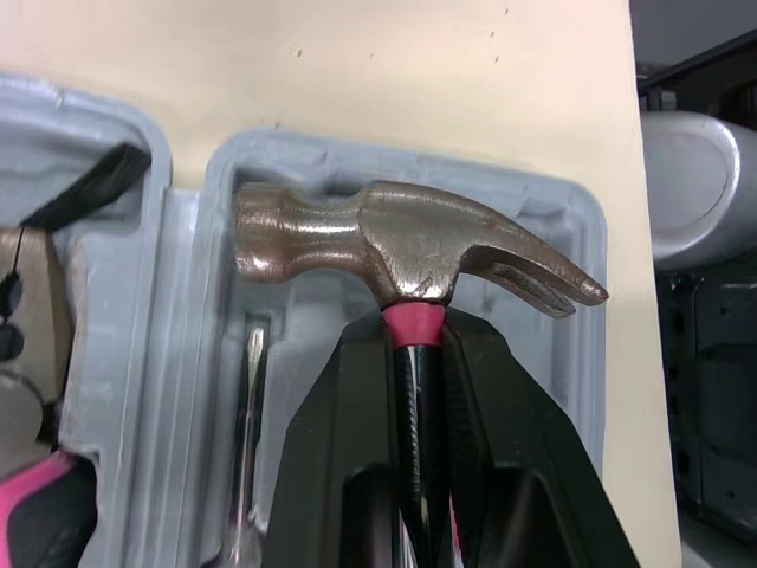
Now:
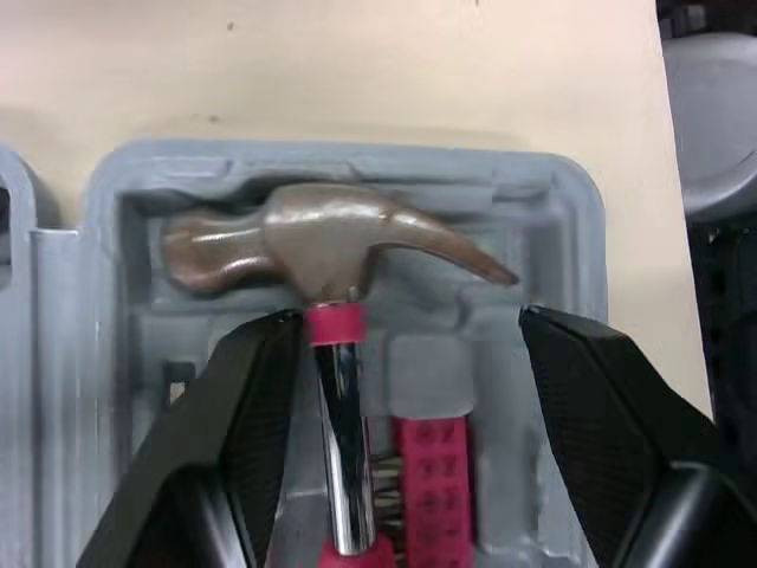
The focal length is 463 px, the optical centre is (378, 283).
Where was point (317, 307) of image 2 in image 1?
moved
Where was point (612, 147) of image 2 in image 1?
[611, 184]
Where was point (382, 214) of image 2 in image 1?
moved
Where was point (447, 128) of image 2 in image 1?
[483, 153]
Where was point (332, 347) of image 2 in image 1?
moved
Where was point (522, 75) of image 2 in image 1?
[544, 118]
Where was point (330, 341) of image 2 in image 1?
moved
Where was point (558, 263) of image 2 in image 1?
hidden
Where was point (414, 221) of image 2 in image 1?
moved
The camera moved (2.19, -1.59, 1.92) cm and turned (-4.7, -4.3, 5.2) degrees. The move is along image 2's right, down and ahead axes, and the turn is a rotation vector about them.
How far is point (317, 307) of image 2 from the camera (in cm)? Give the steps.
Same point in image 1: it moved, so can't triangulate
Estimated depth ~ 10.1 cm
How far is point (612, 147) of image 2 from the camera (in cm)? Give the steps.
Same point in image 1: (611, 184)
Lens distortion: small
Without the rotation = (611, 184) rotated by (4.7, 4.3, -5.2) degrees = (650, 114)
Shift in x = 650 - 612 = 38 px
Pixels from centre = 650 - 378 = 272 px
Depth = (focal length * move right - pixels from centre * move ahead) / shift = (463 * 2.19 - 272 * 1.92) / 38 = (1013.97 - 522.24) / 38 = 491.73 / 38 = 12.9 cm
